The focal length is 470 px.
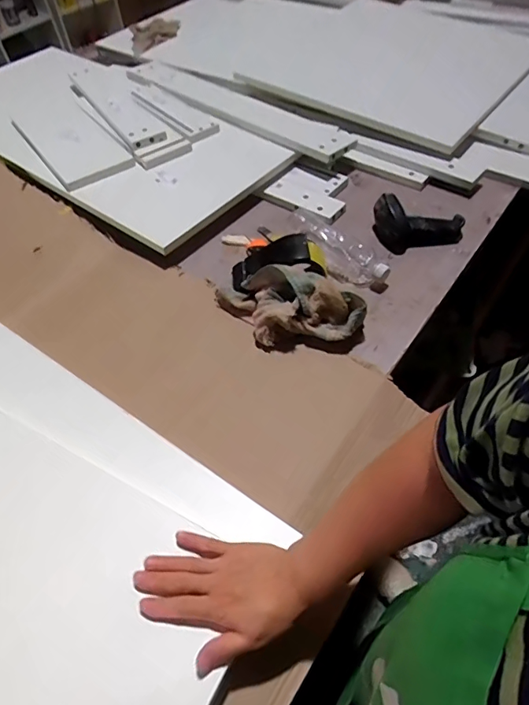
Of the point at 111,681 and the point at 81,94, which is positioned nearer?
the point at 111,681

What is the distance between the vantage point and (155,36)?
1.364m

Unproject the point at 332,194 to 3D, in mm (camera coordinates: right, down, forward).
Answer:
(143, -332, 992)

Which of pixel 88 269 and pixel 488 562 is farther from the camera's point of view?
pixel 88 269

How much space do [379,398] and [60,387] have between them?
1.510 feet

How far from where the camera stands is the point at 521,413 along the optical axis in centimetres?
24.5

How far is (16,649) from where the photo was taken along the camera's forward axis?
575 millimetres

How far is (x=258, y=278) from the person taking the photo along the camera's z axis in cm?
75.7

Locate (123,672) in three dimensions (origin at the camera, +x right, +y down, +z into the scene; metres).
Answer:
(-0.181, 0.412, 0.607)

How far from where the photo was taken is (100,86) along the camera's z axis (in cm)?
114.9

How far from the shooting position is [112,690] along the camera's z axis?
0.594 metres

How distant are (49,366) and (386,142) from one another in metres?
0.860

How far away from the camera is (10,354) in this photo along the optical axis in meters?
0.718

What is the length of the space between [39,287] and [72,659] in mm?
602

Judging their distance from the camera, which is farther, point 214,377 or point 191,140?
point 191,140

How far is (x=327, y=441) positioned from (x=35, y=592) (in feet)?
1.403

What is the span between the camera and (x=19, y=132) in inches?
43.42

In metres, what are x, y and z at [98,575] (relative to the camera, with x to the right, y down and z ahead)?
(-0.225, 0.302, 0.638)

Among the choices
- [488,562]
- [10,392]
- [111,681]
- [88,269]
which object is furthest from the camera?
[88,269]

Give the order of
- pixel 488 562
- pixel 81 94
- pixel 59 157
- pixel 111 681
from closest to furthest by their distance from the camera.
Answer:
pixel 488 562
pixel 111 681
pixel 59 157
pixel 81 94

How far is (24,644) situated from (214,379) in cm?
41.1

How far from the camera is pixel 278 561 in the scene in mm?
463

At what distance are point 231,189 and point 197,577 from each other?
777mm
